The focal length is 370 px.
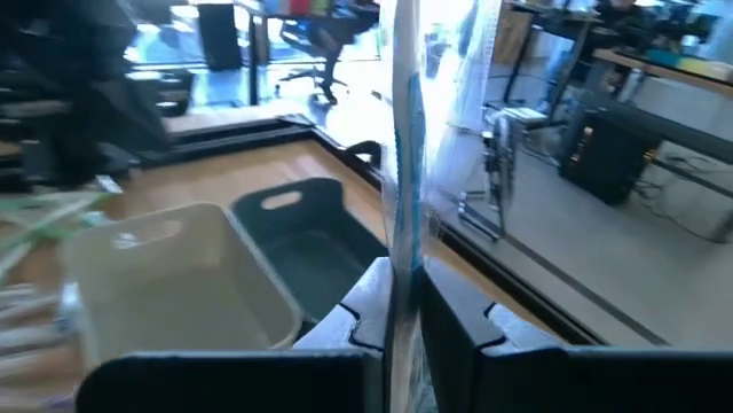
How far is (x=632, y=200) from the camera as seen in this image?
2550mm

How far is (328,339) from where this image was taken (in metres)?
0.061

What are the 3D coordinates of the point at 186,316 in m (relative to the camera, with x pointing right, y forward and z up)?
(-0.182, 0.358, -0.106)

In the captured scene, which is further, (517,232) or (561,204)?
(561,204)

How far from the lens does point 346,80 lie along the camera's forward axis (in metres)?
3.547

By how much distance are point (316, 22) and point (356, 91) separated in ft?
3.870

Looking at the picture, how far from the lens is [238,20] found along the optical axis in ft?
9.883

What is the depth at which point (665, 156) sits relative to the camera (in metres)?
2.415

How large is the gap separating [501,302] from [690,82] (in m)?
2.517

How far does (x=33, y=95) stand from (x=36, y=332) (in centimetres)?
19.9

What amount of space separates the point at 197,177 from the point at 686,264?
8.243 feet

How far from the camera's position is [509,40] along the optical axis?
4.410 metres

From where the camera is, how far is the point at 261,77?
9.685 ft

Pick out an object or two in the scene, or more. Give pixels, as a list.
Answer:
- blue-handled toothbrush (403, 149)

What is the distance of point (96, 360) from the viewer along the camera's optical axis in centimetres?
26.7

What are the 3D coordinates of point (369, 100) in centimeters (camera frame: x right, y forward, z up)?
(-3.8, 325.0, 92.5)

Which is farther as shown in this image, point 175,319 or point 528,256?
point 528,256

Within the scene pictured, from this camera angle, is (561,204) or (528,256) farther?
(561,204)
